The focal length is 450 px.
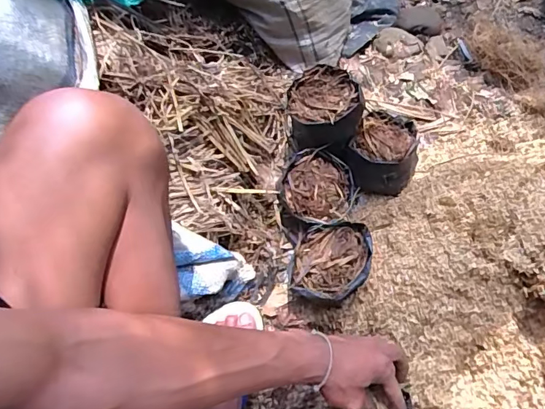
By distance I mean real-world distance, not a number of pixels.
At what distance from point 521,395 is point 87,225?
0.57m

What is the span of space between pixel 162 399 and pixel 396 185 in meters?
0.44

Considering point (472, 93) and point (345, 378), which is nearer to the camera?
point (345, 378)

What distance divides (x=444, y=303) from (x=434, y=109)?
0.38 m

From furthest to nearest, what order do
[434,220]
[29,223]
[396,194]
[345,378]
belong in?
[396,194] → [434,220] → [345,378] → [29,223]

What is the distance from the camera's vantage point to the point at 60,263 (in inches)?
15.77

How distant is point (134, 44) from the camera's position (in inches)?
24.17

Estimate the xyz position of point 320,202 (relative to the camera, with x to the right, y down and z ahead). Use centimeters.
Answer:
(7.5, -0.5, 67.4)

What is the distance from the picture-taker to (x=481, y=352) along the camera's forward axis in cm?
60.5

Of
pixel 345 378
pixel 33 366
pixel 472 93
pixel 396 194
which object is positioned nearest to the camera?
pixel 33 366

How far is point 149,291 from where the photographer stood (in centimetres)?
44.6

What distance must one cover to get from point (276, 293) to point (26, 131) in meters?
0.42

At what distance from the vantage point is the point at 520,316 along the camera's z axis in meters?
0.58

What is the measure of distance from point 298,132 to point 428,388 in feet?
1.37

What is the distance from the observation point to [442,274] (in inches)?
23.96

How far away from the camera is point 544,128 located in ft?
2.52

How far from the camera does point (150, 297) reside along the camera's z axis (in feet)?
1.47

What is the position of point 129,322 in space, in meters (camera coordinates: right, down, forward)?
(-0.112, 0.092, 0.399)

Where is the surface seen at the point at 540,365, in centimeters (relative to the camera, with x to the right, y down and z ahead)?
(35.4, 21.0, 57.4)

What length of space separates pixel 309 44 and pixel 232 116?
26.1 centimetres

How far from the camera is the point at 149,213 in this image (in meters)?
0.45

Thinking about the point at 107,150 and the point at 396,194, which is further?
the point at 396,194
